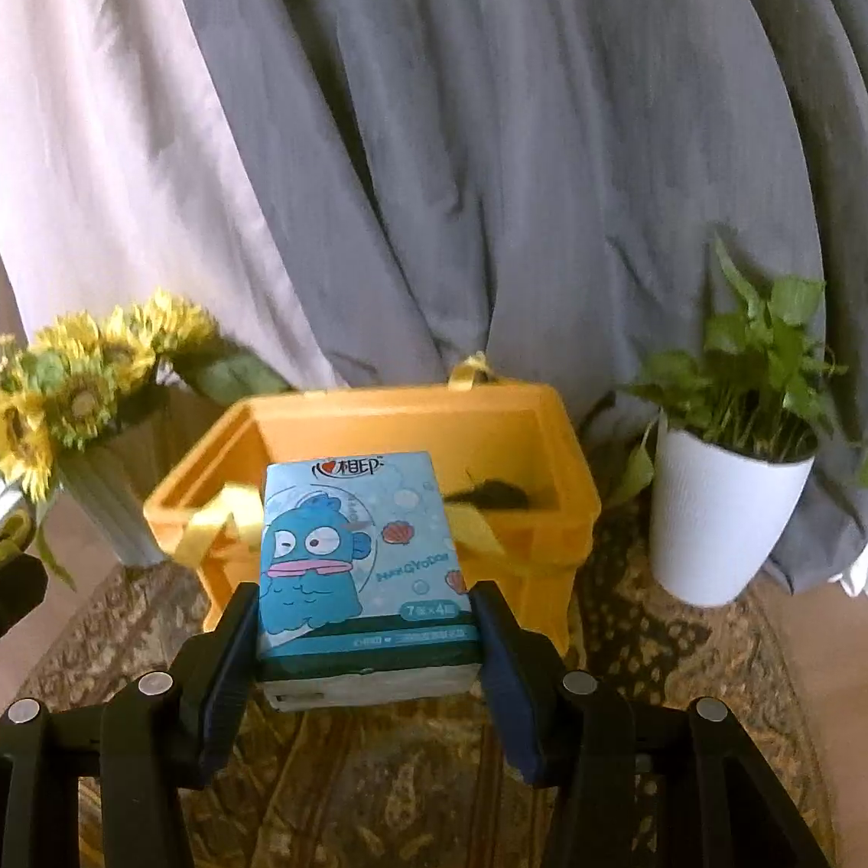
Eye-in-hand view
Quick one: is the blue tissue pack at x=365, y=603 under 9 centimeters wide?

yes

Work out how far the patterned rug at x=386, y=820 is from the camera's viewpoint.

about 23.0 centimeters

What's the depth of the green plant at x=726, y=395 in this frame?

about 26.4 centimeters

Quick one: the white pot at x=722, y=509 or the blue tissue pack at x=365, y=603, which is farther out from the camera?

the white pot

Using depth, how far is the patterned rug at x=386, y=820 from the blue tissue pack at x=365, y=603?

about 22.3 centimeters

